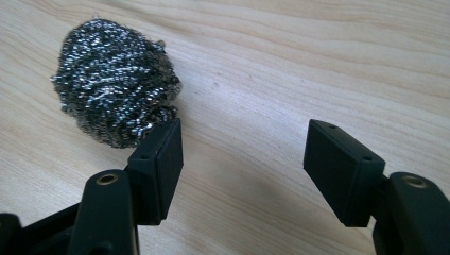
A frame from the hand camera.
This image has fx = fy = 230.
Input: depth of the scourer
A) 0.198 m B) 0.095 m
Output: B)
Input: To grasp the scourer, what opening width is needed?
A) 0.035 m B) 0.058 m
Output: B)
